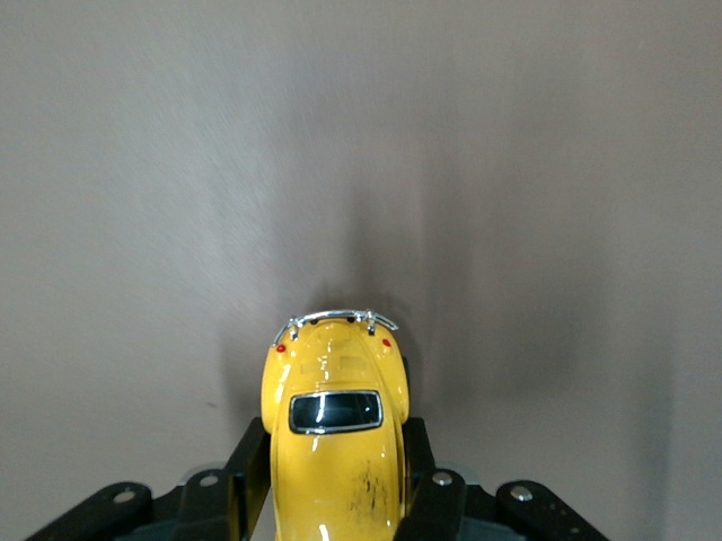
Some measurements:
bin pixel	No bin in view
deeper object, the surface at (410,473) vs the surface at (177,176)	The surface at (177,176)
the surface at (226,202) distance from viewpoint	6.5in
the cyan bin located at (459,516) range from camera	Can't see any cyan bin
